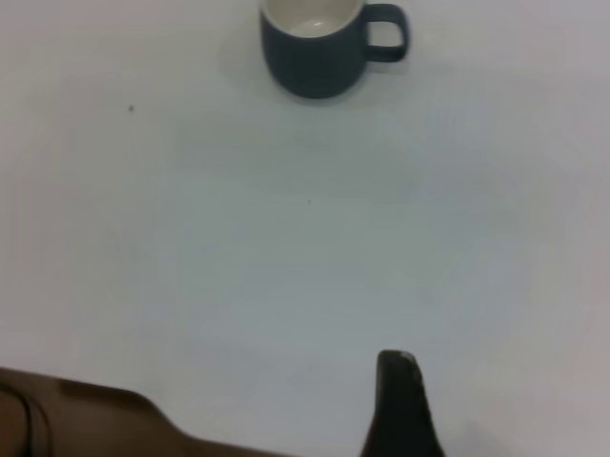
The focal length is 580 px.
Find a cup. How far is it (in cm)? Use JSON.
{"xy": [318, 51], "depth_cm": 44.4}
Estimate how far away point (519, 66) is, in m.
0.503
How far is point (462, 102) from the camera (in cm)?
49.7
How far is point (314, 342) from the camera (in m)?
0.445
